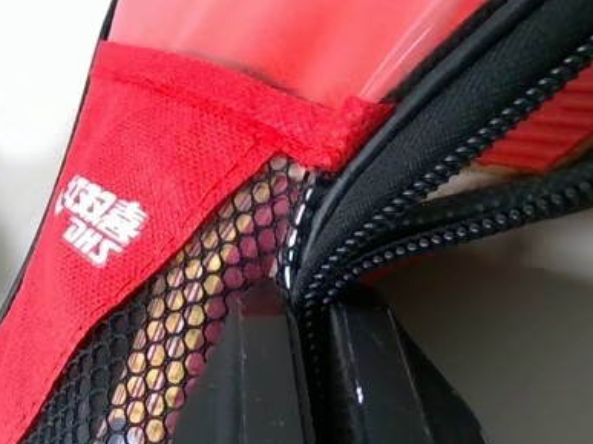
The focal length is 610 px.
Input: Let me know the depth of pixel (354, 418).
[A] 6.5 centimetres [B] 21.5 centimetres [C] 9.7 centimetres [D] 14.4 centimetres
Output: [A] 6.5 centimetres
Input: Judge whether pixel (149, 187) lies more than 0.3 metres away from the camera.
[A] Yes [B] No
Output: [B] No
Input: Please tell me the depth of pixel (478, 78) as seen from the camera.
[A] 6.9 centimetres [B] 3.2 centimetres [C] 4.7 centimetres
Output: [A] 6.9 centimetres
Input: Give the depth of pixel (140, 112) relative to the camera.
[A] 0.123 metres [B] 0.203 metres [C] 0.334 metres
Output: [A] 0.123 metres
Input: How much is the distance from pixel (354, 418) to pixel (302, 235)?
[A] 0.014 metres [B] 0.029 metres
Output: [B] 0.029 metres
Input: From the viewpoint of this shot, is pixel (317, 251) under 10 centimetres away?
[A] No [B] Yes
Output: [B] Yes
